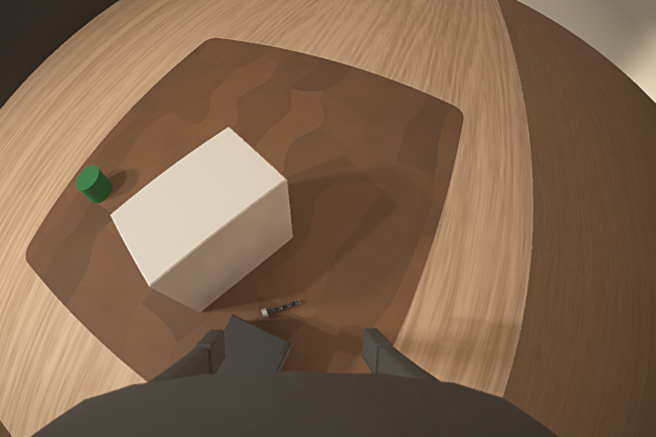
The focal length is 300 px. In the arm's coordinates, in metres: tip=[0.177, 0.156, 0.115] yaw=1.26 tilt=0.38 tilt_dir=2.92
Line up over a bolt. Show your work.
Bolt: pixel (277, 308)
Where the gripper would land: (297, 349)
Offset right in the picture ≈ -0.014 m
Offset up in the picture ≈ 0.030 m
Picture right, in the arm's axes = (cos(yaw), sin(yaw)) = (cos(1.26), sin(1.26)) = (0.306, 0.952)
Picture up, in the arm's axes = (-sin(yaw), cos(yaw)) = (-0.952, 0.306)
Move = offset right × picture right + offset up × picture up = -0.014 × (0.306, 0.952) + 0.030 × (-0.952, 0.306) = (-0.033, -0.004) m
New position = tip + move = (0.177, 0.156) + (-0.033, -0.004) = (0.144, 0.152) m
Length of the move = √((-0.033)² + (-0.004)²) = 0.033 m
Lined up before moving (within 0.02 m)? 0.033 ≥ 0.02, so no
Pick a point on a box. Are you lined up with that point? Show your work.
Box: pixel (207, 221)
Where the gripper would land: (297, 349)
Offset right in the picture ≈ -0.046 m
Offset up in the picture ≈ 0.064 m
Picture right, in the arm's axes = (cos(yaw), sin(yaw)) = (cos(1.26), sin(1.26)) = (0.306, 0.952)
Picture up, in the arm's axes = (-sin(yaw), cos(yaw)) = (-0.952, 0.306)
Move = offset right × picture right + offset up × picture up = -0.046 × (0.306, 0.952) + 0.064 × (-0.952, 0.306) = (-0.075, -0.024) m
New position = tip + move = (0.177, 0.156) + (-0.075, -0.024) = (0.102, 0.132) m
Length of the move = √((-0.075)² + (-0.024)²) = 0.079 m
Lined up (within 0.02 m)? 0.079 ≥ 0.02, so no
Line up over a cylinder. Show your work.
Cylinder: pixel (93, 184)
Where the gripper would land: (297, 349)
Offset right in the picture ≈ -0.196 m
Offset up in the picture ≈ 0.141 m
Picture right, in the arm's axes = (cos(yaw), sin(yaw)) = (cos(1.26), sin(1.26)) = (0.306, 0.952)
Picture up, in the arm's axes = (-sin(yaw), cos(yaw)) = (-0.952, 0.306)
Move = offset right × picture right + offset up × picture up = -0.196 × (0.306, 0.952) + 0.141 × (-0.952, 0.306) = (-0.194, -0.143) m
New position = tip + move = (0.177, 0.156) + (-0.194, -0.143) = (-0.017, 0.013) m
Length of the move = √((-0.194)² + (-0.143)²) = 0.241 m
Lined up before moving (within 0.02 m)? 0.241 ≥ 0.02, so no
